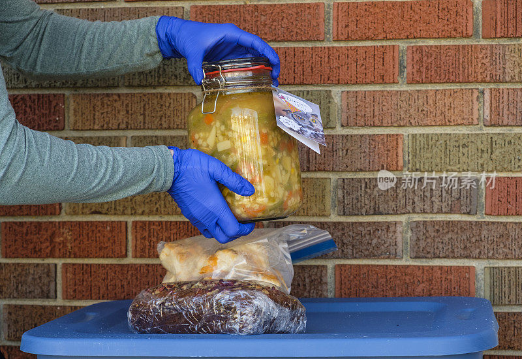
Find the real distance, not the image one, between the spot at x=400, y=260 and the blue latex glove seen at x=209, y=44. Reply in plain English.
Roughly 18.3 inches in a straight line.
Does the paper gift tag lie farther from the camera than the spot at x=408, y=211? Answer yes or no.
no
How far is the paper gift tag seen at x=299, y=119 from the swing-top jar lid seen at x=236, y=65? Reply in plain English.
Straight line: 4.2 inches.
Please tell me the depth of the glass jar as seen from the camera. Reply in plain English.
It's about 40.4 inches away.
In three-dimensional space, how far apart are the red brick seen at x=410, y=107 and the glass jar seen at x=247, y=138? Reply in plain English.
Roughly 14.7 inches.
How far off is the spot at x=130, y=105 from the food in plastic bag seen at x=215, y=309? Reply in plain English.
Around 19.1 inches.
